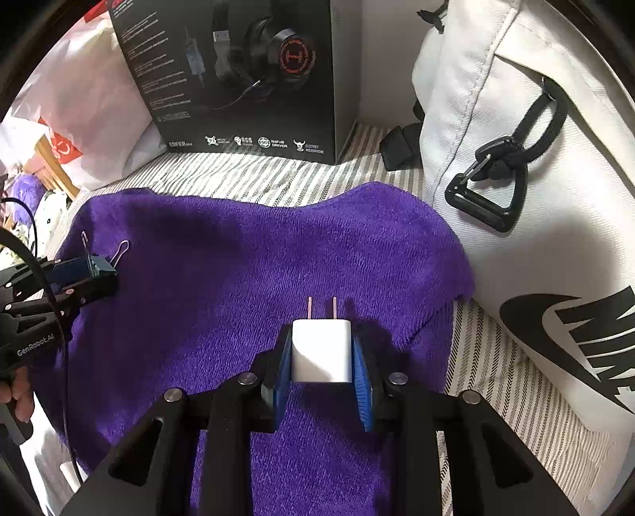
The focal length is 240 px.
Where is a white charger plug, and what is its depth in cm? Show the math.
Position in the image: (322, 344)
Opposite edges: (292, 339), (351, 339)
Span in pixels = 351 - 292 = 59 px
Real span ≈ 2.6 cm
Depth = focal length * real span / span in pixels = 240 * 2.6 / 59 = 10.6 cm
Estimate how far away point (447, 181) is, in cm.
9.7
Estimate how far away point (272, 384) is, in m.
0.071
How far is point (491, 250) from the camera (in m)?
0.091
